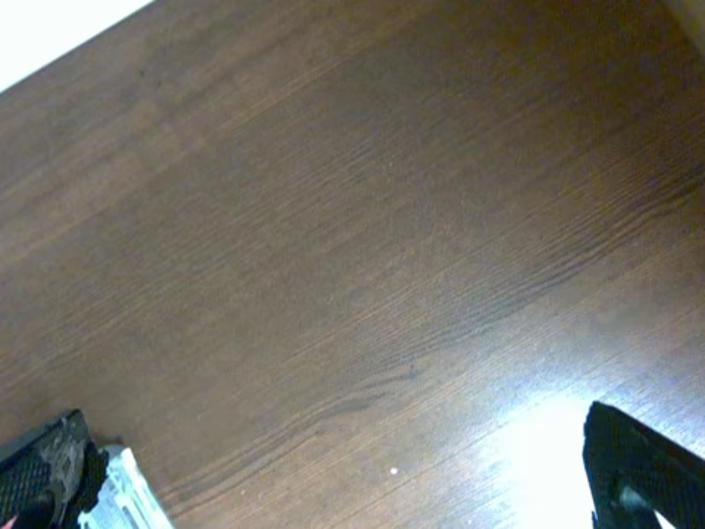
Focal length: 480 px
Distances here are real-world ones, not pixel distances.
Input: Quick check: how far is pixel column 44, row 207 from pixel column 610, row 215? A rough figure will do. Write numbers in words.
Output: five hundred twelve millimetres
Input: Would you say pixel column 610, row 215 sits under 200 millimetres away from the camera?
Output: no
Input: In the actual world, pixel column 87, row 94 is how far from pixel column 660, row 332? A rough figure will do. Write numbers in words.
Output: five hundred sixty-one millimetres
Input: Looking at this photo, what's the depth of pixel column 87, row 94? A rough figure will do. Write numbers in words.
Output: four hundred twenty-seven millimetres
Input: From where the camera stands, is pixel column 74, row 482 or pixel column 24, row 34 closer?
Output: pixel column 74, row 482
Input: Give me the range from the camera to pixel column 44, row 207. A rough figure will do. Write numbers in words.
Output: four hundred seventeen millimetres
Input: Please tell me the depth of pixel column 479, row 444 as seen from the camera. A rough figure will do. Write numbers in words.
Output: four hundred eighteen millimetres
